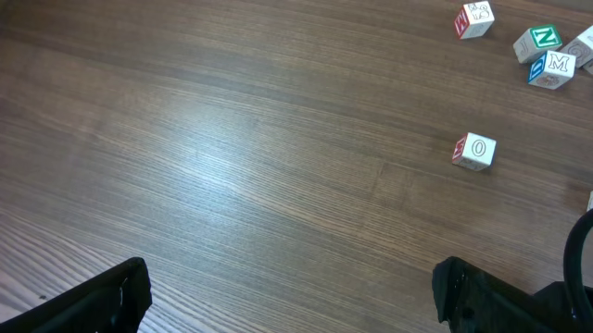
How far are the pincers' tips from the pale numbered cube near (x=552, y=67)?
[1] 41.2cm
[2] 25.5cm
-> 1
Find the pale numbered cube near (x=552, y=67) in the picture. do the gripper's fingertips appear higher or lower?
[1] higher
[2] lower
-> 2
